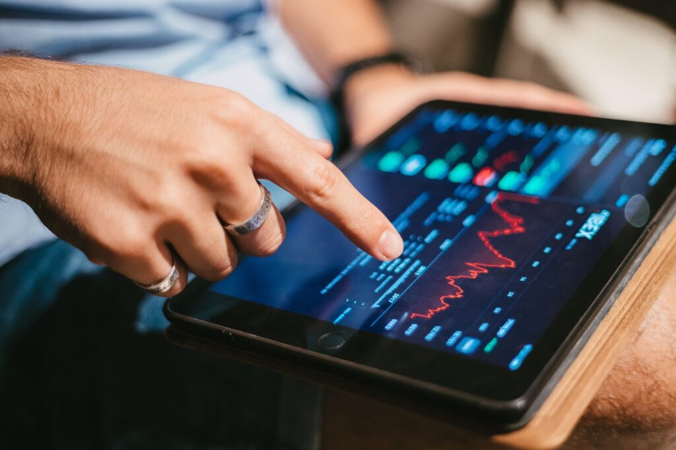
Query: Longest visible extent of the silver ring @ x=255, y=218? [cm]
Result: roughly 2.0 cm
